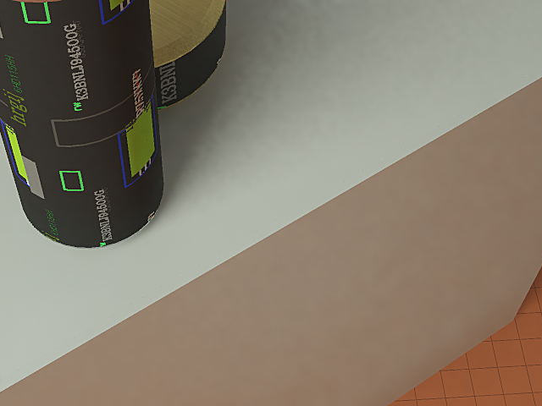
Check whether the distance from the camera to the spot at (502,259) exceeds 33 centimetres. Answer in JSON. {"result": true}
Camera-to-spot at (385,367) range (centimeters)? Answer in JSON. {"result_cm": 61.3}
What's the extra depth of the spot at (381,36) beyond the spot at (102,259) (centimeters)? Answer in JSON. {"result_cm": 6.4}
what is distance of the spot at (373,374) to the camera
(in centimeters) Answer in JSON. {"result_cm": 60.7}
Along the viewing direction, how far away is the spot at (134,233) (centimeters)? Answer in JSON. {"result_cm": 37.3}
Depth reading at the spot at (193,152) (centimeters)? Answer in JSON. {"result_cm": 40.0}
